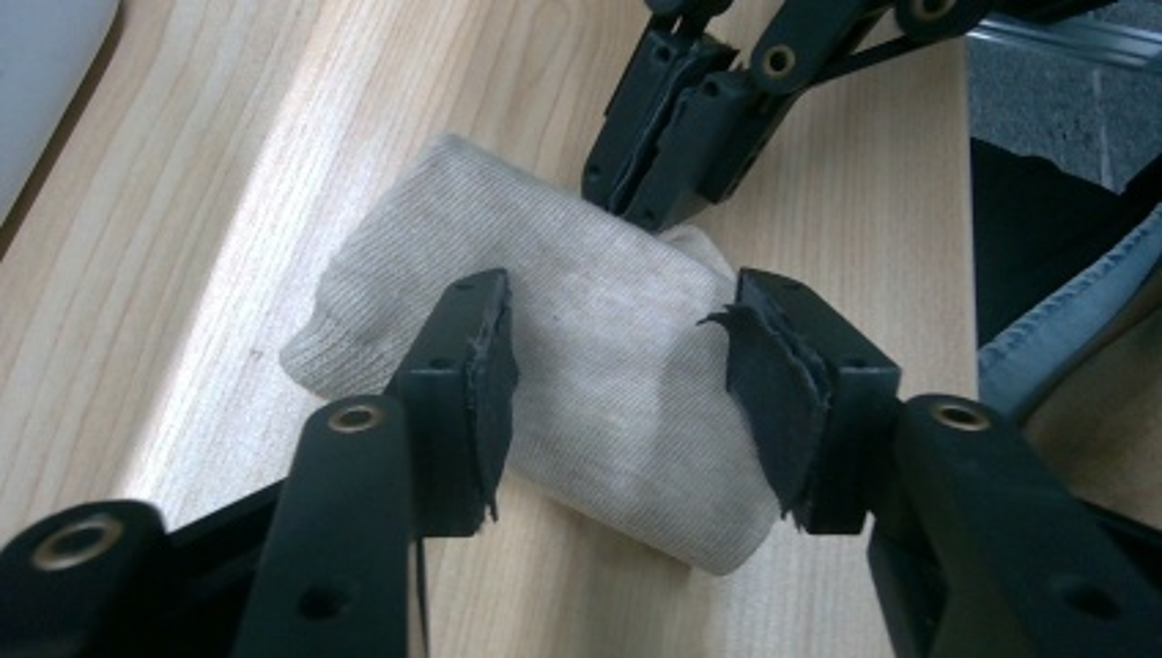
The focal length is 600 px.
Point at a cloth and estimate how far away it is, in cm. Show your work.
Location: (631, 437)
Opposite edges: (514, 468), (625, 223)
Size in pixels = √((625 - 514)² + (468 - 223)²) = 269 px
Actual size ≈ 4.8 cm
Distance = focal length · actual size / size in pixels = 600 · 4.8 / 269 = 10.7 cm
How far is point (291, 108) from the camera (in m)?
0.148
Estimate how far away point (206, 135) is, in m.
0.144
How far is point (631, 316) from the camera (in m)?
0.106
